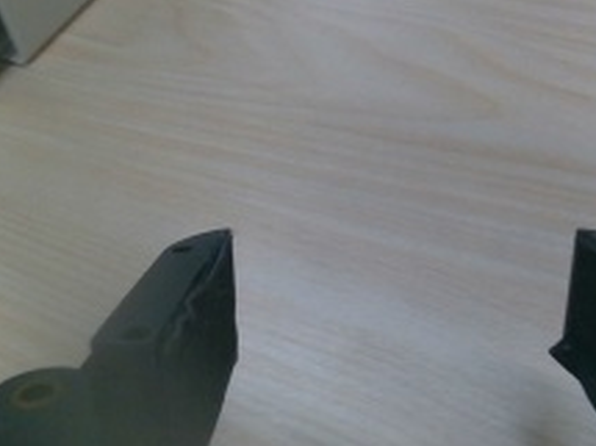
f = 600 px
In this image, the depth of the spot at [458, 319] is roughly 13.8 cm.
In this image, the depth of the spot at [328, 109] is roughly 18.0 cm.
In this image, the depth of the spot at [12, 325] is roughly 16.2 cm.
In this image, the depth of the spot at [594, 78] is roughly 16.6 cm.
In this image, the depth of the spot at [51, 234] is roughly 17.6 cm.
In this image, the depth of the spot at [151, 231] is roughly 16.9 cm.
